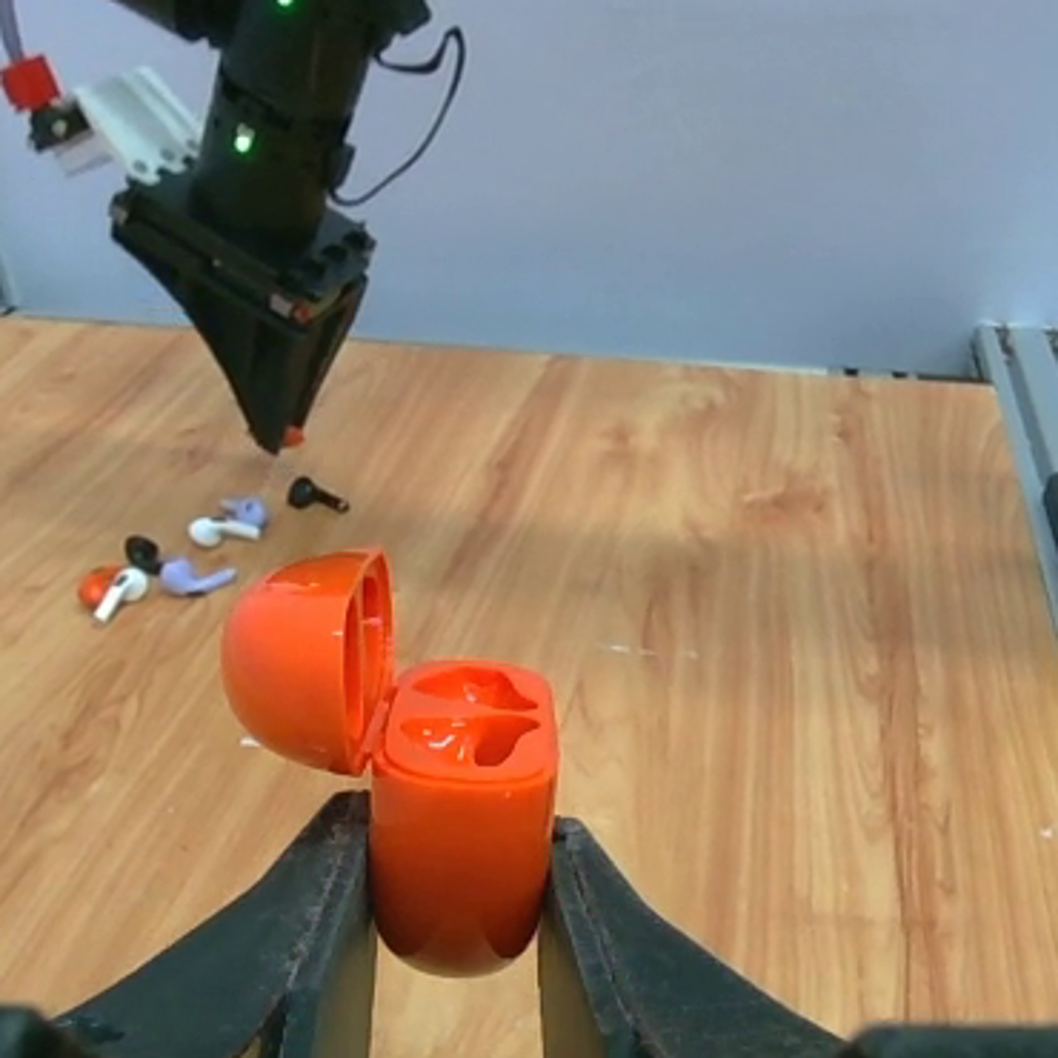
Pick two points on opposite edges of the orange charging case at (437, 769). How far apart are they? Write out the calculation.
Real span ≈ 4.7 cm
Endpoints: (300, 561), (536, 919)
Apparent span = √((536 - 300)² + (919 - 561)²) = 429 px
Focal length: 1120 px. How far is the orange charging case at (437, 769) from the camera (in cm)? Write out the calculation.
Depth = focal length × real span / apparent span = 1120 × 4.7 / 429 = 12.3 cm
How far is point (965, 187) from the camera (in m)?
0.67
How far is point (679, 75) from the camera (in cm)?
66.8
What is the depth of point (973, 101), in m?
0.64
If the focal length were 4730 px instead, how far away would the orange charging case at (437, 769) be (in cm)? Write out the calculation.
Depth = focal length × real span / apparent span = 4730 × 4.7 / 429 = 51.8 cm
